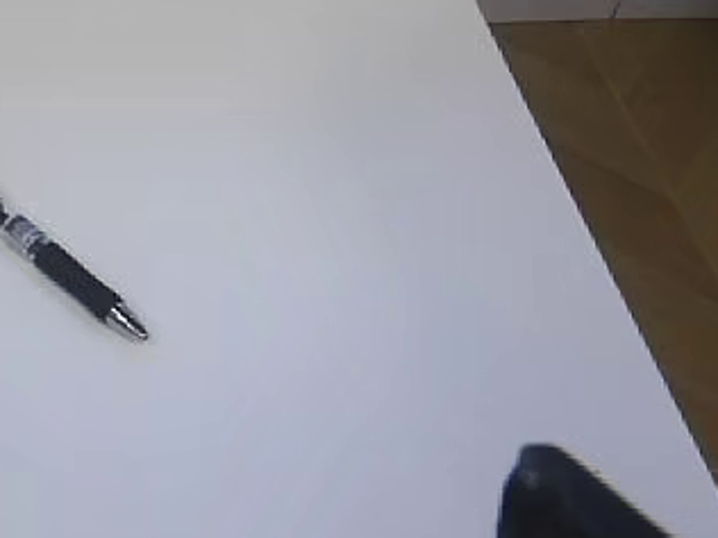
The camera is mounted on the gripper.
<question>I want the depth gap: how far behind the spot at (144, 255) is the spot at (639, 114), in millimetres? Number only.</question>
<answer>1184</answer>
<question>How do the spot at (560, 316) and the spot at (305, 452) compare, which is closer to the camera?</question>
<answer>spot at (305, 452)</answer>
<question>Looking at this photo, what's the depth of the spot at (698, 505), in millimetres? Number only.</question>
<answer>416</answer>
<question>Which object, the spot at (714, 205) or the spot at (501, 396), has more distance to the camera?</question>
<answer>spot at (714, 205)</answer>
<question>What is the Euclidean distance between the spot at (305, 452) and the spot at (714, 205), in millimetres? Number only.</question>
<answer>1238</answer>
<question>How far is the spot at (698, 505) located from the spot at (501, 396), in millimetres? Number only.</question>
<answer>76</answer>
